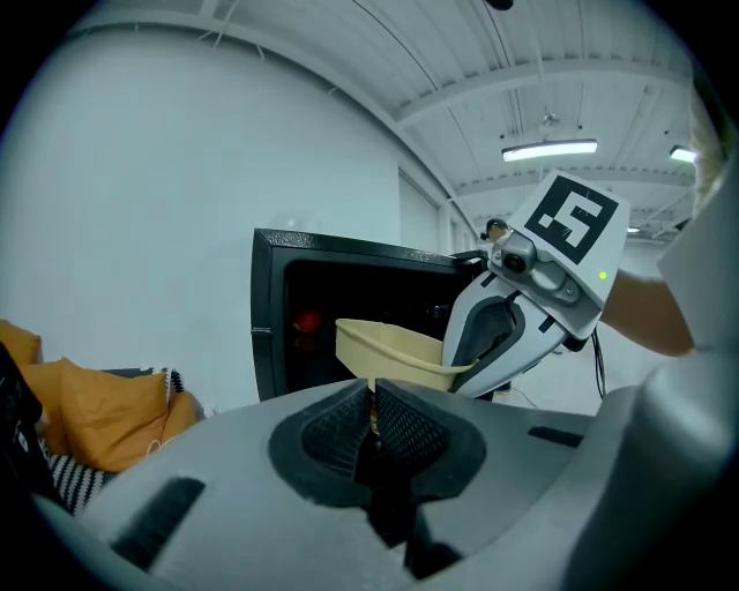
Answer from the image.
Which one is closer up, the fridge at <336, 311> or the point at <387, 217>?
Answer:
the fridge at <336, 311>
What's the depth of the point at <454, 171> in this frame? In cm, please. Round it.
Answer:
219cm
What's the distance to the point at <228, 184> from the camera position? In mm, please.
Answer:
582mm
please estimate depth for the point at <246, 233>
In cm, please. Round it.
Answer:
69cm
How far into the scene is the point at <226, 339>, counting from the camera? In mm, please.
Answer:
647mm
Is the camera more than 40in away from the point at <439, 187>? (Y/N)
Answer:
Y
